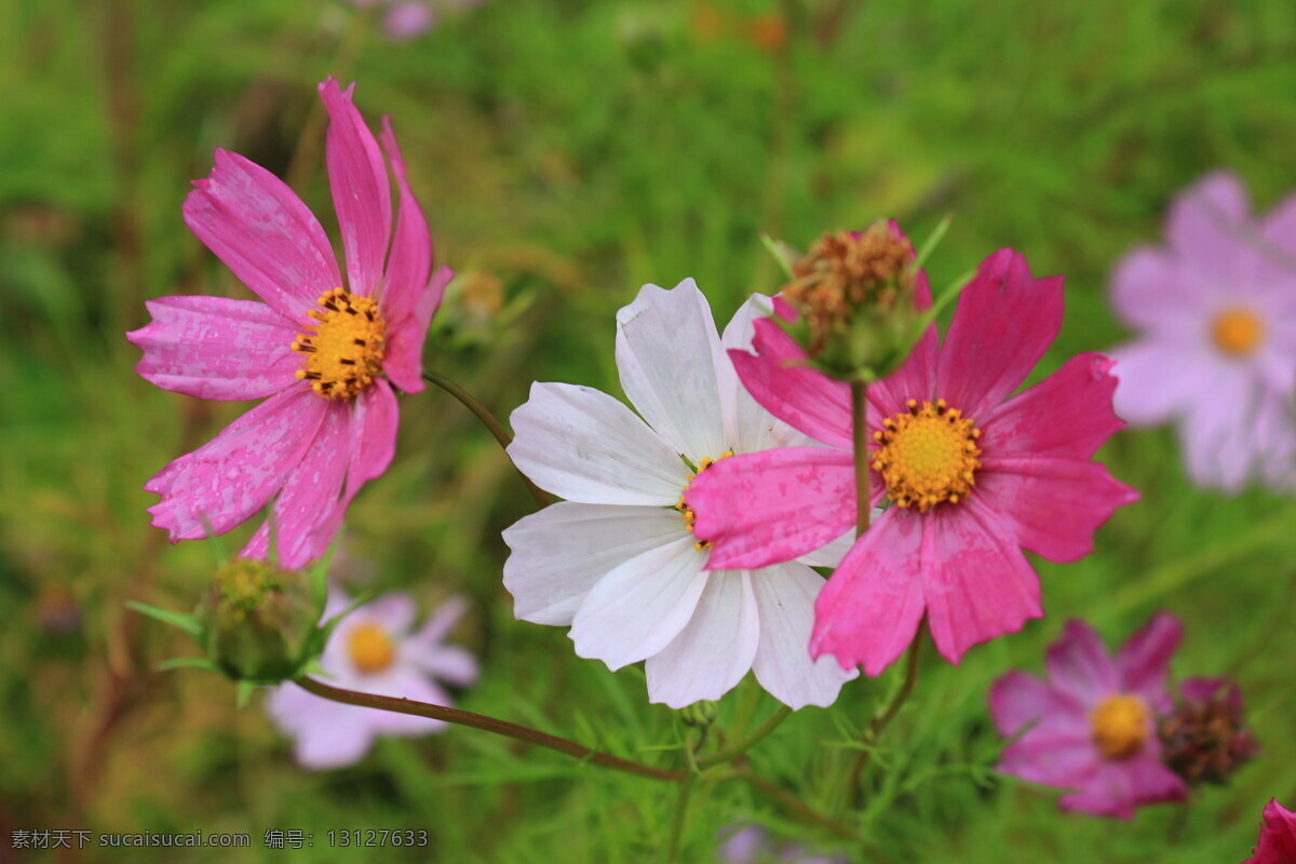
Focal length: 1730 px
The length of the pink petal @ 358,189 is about 3.3 cm.
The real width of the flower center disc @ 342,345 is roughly 1.6 cm.
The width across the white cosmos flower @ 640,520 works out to 5.5 cm.
